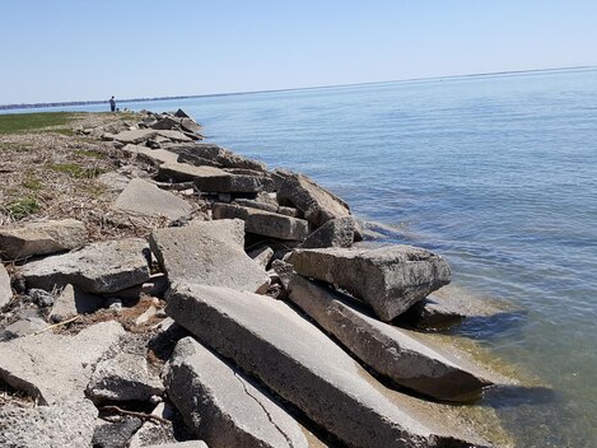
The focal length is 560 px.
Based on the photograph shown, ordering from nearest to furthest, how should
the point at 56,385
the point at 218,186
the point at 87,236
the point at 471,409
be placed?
the point at 56,385
the point at 471,409
the point at 87,236
the point at 218,186

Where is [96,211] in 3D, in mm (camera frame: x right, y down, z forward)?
(-2622, -157, 7075)

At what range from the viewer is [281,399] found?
3.65 meters

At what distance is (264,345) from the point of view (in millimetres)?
3723

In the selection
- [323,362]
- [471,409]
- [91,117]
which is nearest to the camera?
[323,362]

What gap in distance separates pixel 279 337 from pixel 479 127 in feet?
90.6

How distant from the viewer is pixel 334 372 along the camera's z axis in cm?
378

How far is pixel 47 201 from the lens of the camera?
23.7ft

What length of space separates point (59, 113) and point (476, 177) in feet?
120

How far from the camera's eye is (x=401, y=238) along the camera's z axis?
10.4 m

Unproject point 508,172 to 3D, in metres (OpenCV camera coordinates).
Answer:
(6.10, -1.50, 16.56)

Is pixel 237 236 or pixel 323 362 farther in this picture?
pixel 237 236

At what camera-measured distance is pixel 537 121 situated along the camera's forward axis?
2935 centimetres

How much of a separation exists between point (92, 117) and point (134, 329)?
32.1 meters

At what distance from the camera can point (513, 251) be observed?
930cm

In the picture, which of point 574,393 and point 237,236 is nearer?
point 574,393

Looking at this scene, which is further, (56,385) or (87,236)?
(87,236)

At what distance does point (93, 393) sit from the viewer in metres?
3.27

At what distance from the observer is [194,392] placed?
328 centimetres

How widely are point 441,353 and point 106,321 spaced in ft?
9.81

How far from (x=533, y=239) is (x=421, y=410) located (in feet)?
21.1

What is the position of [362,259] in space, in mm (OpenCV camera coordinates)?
(600, 332, 5310)

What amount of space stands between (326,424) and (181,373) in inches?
37.8
